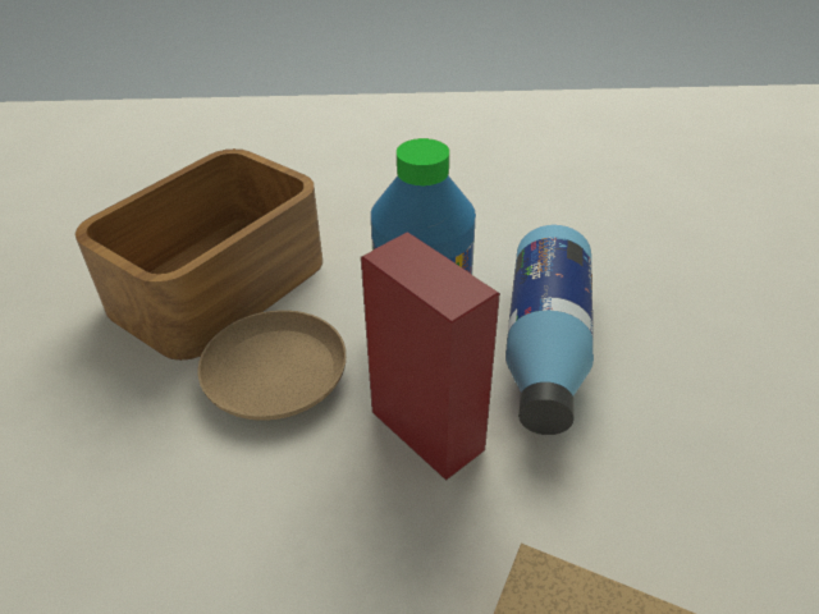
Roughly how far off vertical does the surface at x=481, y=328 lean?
0 degrees
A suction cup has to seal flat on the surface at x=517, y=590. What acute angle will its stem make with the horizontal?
90 degrees
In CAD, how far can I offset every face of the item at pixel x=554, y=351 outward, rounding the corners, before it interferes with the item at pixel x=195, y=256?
144 millimeters
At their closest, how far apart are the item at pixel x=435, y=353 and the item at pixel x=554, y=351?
18 millimeters
